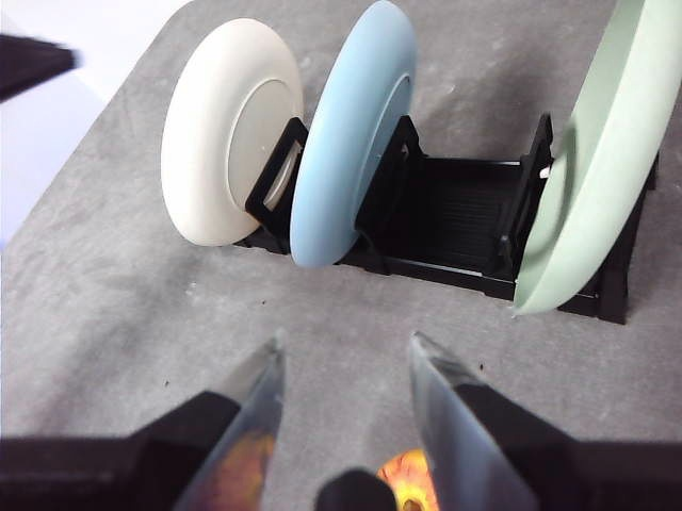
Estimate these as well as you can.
**Question:** To reach the plate at x=238, y=95, how far do I go left or right, up or down, forward or back? Reply in plain English.
**Answer:** 3 inches to the left, 2 inches up and 11 inches forward, relative to the hand.

